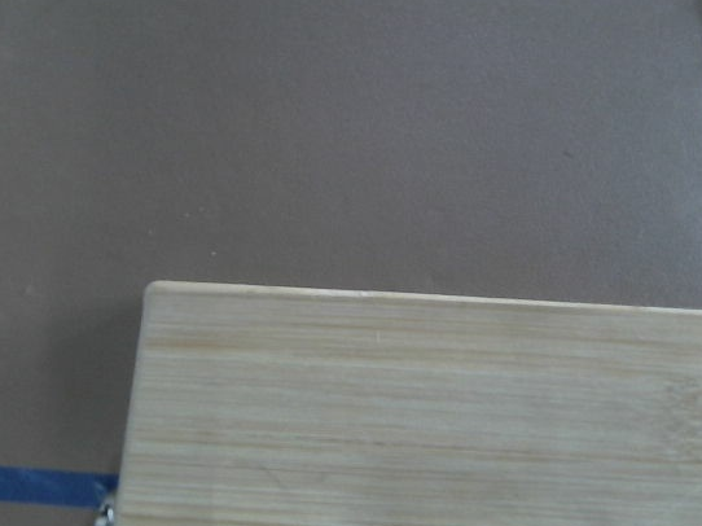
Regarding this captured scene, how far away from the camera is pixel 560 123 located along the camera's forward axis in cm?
20.8

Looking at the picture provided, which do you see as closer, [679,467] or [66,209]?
[679,467]

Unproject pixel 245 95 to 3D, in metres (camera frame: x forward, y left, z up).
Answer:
(0.211, 0.037, 0.060)

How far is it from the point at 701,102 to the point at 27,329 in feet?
0.792

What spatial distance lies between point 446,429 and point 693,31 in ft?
0.547

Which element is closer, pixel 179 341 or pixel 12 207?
pixel 179 341

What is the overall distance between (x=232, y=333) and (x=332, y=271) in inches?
1.59

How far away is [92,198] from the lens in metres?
0.204

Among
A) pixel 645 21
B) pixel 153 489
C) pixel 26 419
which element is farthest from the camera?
pixel 645 21

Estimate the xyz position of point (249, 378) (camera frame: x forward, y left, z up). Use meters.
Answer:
(0.174, 0.030, -0.034)

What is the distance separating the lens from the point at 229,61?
213 mm

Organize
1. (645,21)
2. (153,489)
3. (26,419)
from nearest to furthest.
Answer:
(153,489)
(26,419)
(645,21)

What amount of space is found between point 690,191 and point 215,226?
0.161 metres

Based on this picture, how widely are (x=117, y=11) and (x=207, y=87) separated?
4.7cm

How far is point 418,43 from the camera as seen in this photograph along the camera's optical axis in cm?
21.4

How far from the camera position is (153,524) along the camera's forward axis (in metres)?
0.167

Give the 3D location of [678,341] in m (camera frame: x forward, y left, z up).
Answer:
(0.175, -0.095, -0.023)

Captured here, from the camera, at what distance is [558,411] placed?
0.564 ft

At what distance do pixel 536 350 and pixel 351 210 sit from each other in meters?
0.074

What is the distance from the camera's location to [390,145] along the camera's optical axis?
0.679ft

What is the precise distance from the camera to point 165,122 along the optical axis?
0.687 ft

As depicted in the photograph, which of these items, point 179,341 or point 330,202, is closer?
point 179,341

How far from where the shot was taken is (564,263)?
198 millimetres
